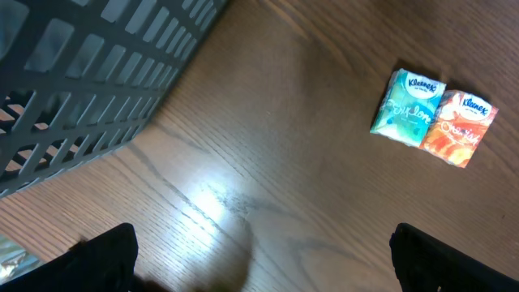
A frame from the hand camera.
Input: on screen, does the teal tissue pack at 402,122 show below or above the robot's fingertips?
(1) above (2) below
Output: (1) above
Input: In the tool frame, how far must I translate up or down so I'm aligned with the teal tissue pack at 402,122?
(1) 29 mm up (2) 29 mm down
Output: (2) 29 mm down
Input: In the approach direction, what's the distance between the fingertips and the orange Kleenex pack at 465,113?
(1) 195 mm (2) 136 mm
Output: (1) 195 mm
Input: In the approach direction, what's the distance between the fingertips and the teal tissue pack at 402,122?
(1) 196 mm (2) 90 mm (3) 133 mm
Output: (1) 196 mm
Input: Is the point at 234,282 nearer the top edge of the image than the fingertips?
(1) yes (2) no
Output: (2) no
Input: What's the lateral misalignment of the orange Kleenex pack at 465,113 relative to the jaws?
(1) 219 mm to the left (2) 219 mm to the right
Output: (2) 219 mm to the right
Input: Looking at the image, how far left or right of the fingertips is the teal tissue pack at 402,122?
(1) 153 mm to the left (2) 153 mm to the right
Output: (2) 153 mm to the right
